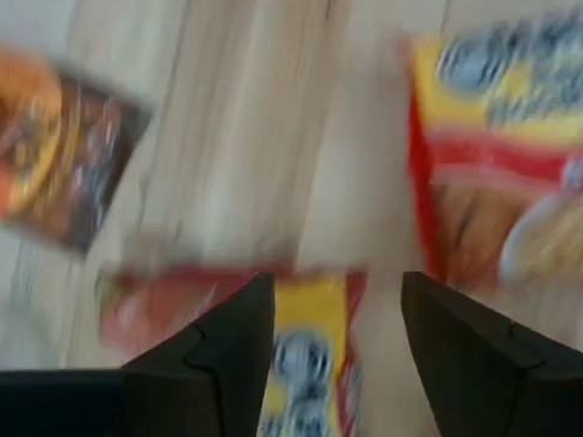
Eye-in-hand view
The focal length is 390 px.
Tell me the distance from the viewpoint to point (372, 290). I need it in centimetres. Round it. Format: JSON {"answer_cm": 18}
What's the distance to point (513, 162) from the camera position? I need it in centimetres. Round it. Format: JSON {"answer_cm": 14}
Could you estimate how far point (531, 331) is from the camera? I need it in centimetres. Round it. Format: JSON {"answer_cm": 7}
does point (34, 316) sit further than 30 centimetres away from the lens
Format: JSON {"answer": false}
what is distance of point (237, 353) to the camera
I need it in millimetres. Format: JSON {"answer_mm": 67}
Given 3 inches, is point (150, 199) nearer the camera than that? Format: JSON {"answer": false}
